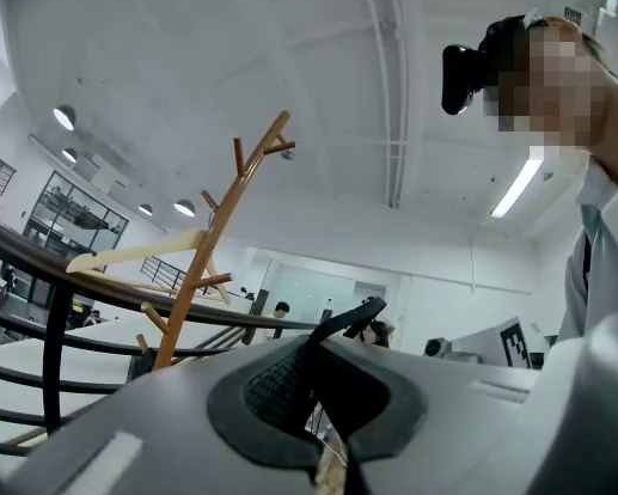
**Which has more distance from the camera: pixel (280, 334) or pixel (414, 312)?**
pixel (414, 312)

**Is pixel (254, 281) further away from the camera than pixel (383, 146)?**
Yes

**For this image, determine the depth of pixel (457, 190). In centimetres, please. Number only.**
240

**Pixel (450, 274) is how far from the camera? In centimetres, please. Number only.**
246

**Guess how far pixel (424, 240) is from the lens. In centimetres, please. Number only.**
279

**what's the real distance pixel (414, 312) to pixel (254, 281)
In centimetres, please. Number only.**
391

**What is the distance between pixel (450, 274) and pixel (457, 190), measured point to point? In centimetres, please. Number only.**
138

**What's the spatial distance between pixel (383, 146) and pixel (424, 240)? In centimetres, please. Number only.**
171

